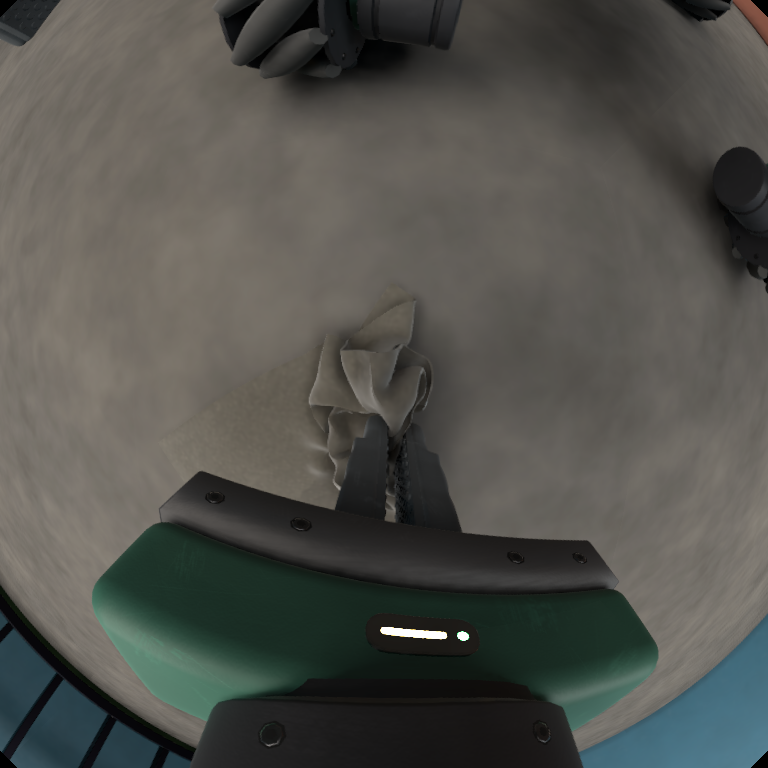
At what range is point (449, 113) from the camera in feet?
0.504

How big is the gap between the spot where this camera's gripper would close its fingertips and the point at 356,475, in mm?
74

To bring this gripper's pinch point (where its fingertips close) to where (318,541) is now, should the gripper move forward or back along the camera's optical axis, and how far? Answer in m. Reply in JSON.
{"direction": "back", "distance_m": 0.124}

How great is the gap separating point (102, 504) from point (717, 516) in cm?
73.2

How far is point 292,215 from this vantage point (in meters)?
0.173

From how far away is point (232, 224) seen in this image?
17.4 centimetres

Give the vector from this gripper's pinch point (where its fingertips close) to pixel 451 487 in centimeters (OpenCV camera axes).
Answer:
(4.2, 4.0, 2.7)

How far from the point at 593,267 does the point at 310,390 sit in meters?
0.205

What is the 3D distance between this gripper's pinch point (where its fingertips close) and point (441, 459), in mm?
44

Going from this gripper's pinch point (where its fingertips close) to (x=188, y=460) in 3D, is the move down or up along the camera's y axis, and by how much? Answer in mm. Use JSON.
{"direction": "down", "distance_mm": 28}

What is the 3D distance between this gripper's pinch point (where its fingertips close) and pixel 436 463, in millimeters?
52

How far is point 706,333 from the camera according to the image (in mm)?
178

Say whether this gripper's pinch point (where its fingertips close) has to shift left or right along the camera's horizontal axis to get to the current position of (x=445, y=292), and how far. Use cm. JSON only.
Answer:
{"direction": "right", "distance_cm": 3.2}

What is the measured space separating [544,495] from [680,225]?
0.833 ft

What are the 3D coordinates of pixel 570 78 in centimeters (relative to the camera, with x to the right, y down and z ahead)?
(14.7, -24.0, 13.7)

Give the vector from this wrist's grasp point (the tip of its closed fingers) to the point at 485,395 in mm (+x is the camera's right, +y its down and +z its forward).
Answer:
(60, -24, 12)

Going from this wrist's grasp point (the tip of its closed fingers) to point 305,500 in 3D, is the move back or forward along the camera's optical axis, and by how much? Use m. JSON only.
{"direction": "forward", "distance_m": 0.031}

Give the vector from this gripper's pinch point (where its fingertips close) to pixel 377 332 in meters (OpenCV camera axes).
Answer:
(-0.008, -0.061, 0.000)

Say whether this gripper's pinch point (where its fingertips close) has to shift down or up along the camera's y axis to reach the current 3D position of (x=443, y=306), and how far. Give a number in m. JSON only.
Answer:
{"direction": "up", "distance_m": 0.077}

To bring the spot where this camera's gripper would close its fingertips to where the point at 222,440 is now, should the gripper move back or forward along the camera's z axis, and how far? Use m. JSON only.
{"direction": "forward", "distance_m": 0.023}
